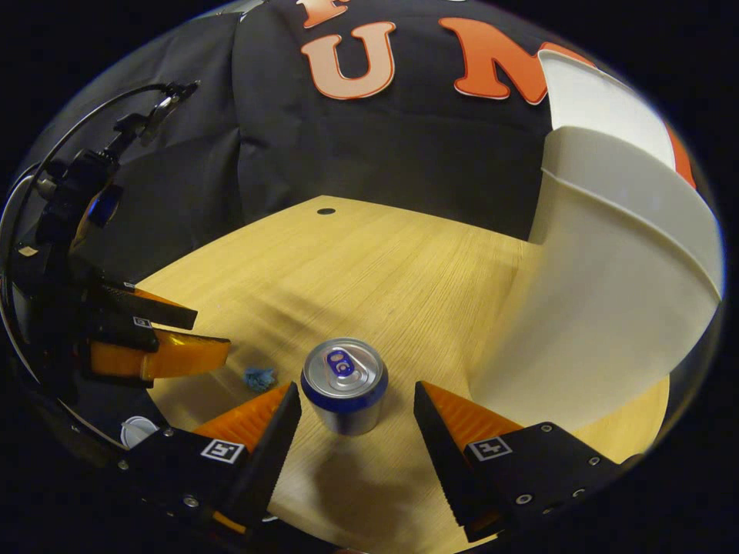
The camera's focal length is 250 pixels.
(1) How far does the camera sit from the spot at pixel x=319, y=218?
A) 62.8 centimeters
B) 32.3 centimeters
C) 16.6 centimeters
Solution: A)
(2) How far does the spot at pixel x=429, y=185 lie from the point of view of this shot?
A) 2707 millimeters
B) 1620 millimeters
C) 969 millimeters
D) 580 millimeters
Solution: D)
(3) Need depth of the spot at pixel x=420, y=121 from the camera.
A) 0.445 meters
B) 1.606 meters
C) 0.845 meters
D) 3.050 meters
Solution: A)
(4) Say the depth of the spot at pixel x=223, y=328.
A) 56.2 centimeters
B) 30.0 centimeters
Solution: B)
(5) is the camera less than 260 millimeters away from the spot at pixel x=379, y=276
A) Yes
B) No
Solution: B)
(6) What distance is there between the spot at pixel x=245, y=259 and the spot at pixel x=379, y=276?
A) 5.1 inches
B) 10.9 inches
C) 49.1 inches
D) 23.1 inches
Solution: B)
